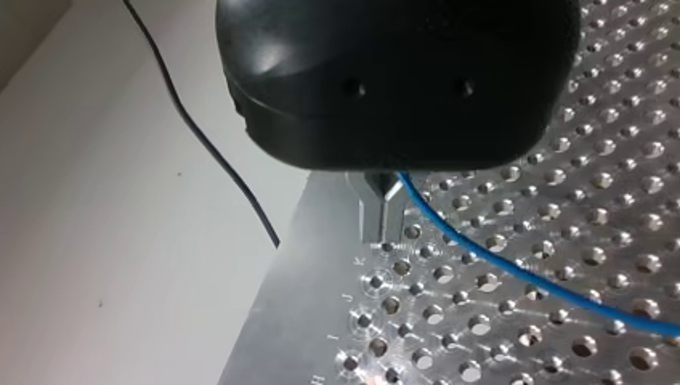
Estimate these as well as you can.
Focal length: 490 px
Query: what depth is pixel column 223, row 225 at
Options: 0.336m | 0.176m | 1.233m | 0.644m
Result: 1.233m
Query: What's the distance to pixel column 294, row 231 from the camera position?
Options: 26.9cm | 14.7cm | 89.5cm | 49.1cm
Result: 26.9cm
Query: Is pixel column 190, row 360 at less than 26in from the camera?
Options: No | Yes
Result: No
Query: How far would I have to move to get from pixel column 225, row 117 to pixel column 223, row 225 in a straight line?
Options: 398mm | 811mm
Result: 398mm
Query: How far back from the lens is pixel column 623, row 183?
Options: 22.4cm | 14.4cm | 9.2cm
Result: 22.4cm
